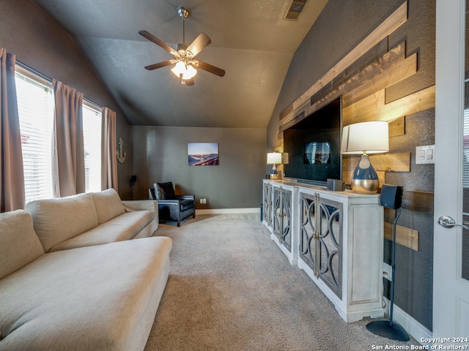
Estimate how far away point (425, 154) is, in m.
1.161
